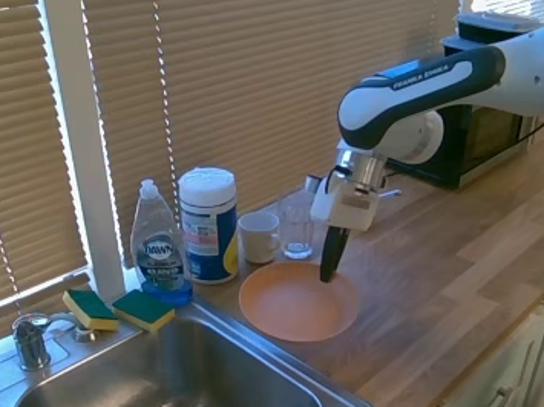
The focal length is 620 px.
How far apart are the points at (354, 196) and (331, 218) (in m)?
0.09
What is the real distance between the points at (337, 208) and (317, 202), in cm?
3.8
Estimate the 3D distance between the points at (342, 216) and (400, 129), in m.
0.18
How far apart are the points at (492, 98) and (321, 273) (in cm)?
41.0
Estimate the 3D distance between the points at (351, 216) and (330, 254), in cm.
7.4
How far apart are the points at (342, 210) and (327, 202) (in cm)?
5.1
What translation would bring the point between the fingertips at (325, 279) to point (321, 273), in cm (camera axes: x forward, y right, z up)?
-0.5, -0.8, 1.1
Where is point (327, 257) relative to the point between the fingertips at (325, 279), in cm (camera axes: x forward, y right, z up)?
-1.6, 0.1, 3.7
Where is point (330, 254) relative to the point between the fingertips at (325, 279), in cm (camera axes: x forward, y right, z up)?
-2.0, 0.6, 4.3
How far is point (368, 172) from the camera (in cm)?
99.8
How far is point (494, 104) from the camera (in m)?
0.79
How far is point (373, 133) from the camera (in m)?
0.87
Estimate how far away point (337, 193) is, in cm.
96.2
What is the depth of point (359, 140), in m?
0.88
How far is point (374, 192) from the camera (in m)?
1.06
